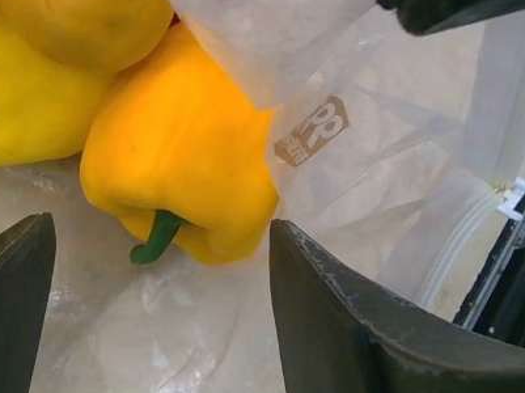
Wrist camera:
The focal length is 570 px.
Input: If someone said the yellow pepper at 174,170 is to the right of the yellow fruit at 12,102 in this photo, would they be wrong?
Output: no
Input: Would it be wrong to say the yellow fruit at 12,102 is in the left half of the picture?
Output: no
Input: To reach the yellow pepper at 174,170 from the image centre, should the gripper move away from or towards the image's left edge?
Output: towards
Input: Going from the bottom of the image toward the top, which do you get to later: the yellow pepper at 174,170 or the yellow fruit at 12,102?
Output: the yellow fruit
